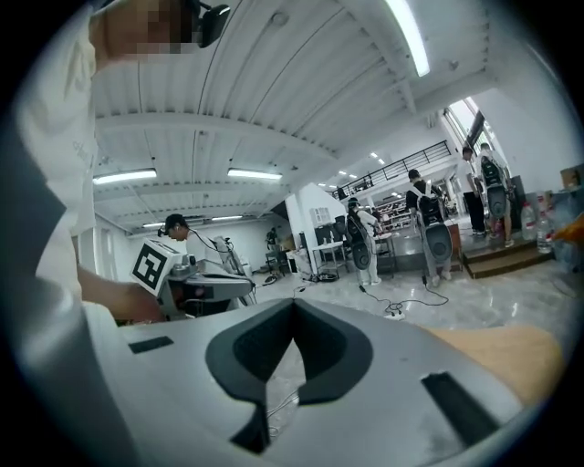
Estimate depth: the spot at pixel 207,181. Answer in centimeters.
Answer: 296.4 cm.
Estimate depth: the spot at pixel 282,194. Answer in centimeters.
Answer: 464.9 cm.
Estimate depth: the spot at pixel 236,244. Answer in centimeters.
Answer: 526.1 cm.
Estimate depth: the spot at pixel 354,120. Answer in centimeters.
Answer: 207.4 cm.
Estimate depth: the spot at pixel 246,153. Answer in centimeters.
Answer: 245.3 cm.
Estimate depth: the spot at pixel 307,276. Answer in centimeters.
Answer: 381.3 cm.
